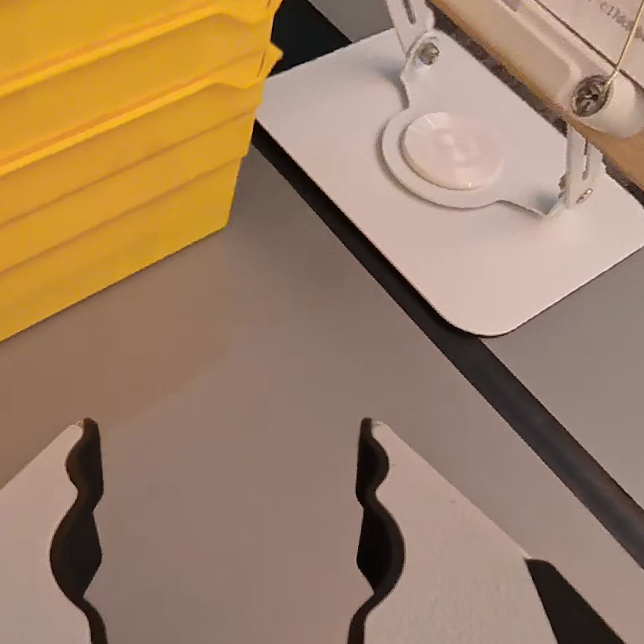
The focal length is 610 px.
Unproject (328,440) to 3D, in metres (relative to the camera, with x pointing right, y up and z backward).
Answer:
(0.003, -0.061, -0.299)

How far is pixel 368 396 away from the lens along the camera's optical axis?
0.320 metres

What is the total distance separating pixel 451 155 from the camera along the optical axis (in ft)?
1.388

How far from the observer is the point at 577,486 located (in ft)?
1.028

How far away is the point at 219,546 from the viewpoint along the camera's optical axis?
255 mm

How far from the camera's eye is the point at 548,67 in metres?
0.247

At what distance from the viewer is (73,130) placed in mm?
239

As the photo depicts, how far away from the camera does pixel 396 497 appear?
0.338 feet

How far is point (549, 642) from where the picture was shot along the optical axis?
0.245ft

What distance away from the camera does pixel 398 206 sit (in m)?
0.400

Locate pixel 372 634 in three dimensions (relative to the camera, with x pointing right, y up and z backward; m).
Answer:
(0.007, -0.040, -0.073)
